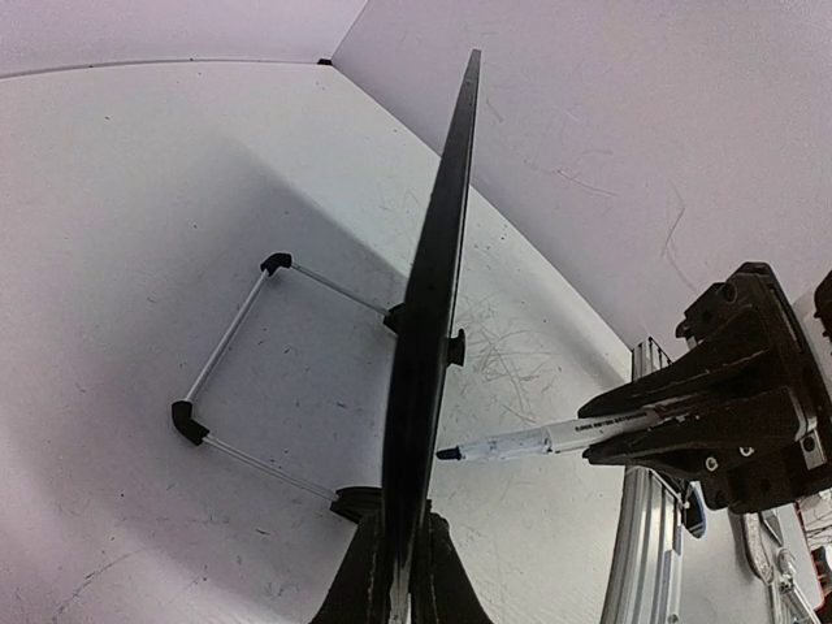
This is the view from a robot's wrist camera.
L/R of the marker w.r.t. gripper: Right
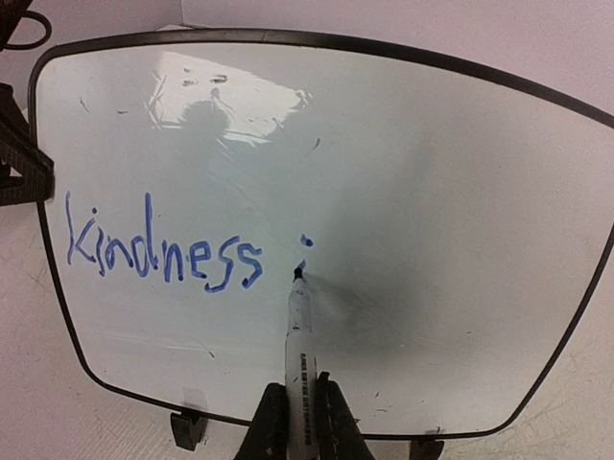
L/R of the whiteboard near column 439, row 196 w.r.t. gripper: Right
